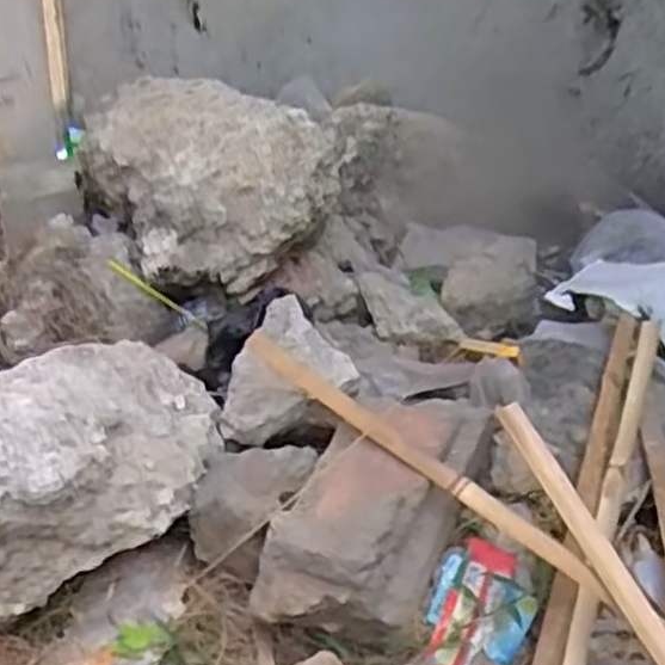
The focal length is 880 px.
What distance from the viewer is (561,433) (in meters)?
1.14

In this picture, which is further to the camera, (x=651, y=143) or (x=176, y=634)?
(x=651, y=143)

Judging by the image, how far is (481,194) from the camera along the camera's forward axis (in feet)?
5.15

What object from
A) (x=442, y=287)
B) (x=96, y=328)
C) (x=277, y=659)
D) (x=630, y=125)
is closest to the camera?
(x=277, y=659)

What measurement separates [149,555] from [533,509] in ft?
1.49

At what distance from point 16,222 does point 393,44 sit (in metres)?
0.67

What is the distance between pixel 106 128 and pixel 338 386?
1.877 ft

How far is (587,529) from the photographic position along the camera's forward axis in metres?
0.90

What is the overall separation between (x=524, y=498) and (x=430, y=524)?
0.18 meters

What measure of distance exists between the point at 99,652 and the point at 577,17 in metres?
1.15

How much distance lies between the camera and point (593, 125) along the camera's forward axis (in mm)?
1518

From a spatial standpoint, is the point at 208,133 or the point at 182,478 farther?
the point at 208,133

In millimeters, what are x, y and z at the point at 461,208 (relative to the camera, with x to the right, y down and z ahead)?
(220, -210, 1579)

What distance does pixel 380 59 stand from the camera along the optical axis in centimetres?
148.2

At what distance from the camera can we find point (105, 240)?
1.24m

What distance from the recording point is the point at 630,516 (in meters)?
1.03

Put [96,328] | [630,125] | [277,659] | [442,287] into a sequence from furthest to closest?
[630,125] > [442,287] > [96,328] > [277,659]

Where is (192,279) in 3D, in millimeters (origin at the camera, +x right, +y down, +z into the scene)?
(-190, -69, 1189)

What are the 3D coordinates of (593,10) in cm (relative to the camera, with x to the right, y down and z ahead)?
(39.0, -48.0, 142.1)

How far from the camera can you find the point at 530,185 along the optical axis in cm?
157.1

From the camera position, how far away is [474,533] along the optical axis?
0.99m

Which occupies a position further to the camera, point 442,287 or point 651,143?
point 651,143

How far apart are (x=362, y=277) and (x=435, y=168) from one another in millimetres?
321
